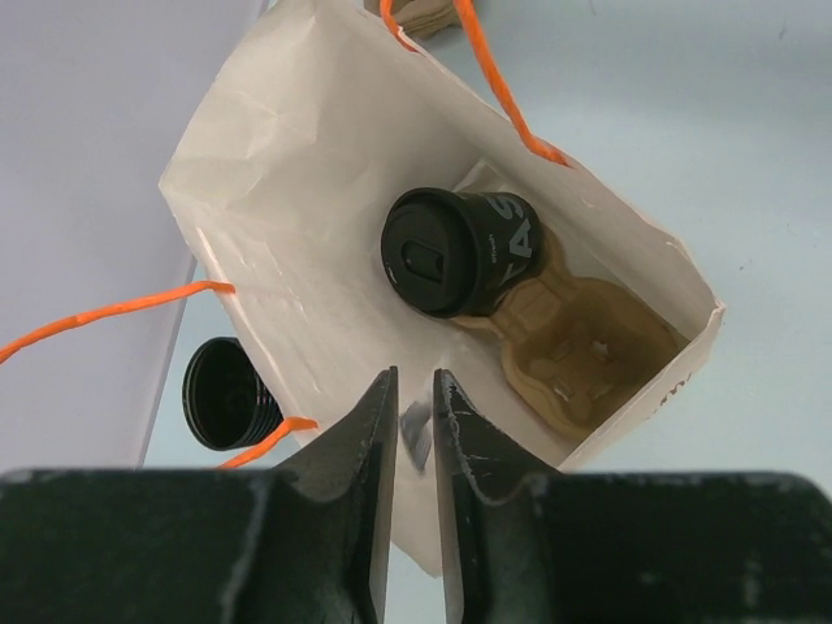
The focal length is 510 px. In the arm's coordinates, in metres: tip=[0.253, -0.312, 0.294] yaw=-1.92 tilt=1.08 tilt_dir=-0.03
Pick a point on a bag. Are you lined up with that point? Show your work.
Bag: at (328, 117)
Where the gripper would land if it went straight down: (600, 374)
Error right in the picture ~ -0.093 m
Error up in the picture ~ 0.135 m
Picture right, in the arm's axes = (cos(yaw), sin(yaw)) = (cos(-1.92), sin(-1.92)) = (-0.342, -0.940)
Picture up, in the arm's axes = (-sin(yaw), cos(yaw)) = (0.940, -0.342)
Move = error right * picture right + error up * picture up = -0.093 * (-0.342, -0.940) + 0.135 * (0.940, -0.342) = (0.159, 0.041) m
Goal = tip + move = (0.253, -0.312) + (0.159, 0.041) = (0.412, -0.271) m
Distance to move = sqrt(0.159**2 + 0.041**2) = 0.164 m
Lined up (within 0.02 m)? 0.164 >= 0.02, so no
